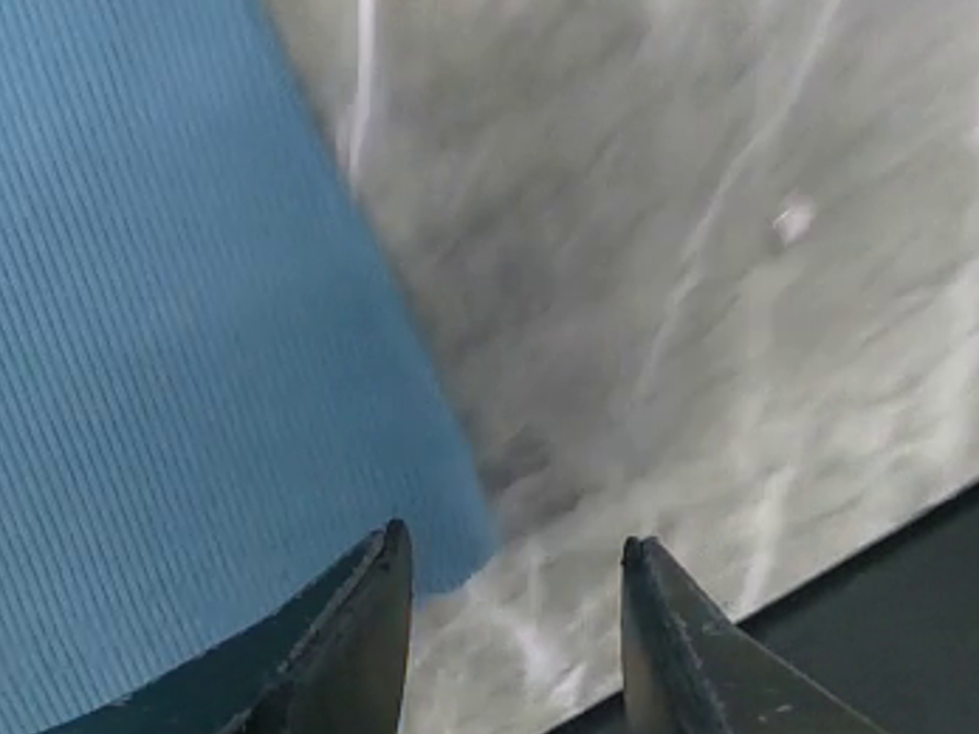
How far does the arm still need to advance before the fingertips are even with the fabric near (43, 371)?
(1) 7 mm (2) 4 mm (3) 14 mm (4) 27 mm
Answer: 4
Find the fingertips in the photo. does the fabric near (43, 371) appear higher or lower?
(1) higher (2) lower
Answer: 1
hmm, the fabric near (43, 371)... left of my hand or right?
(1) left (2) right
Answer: 1
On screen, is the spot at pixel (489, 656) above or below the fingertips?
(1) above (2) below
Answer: 2
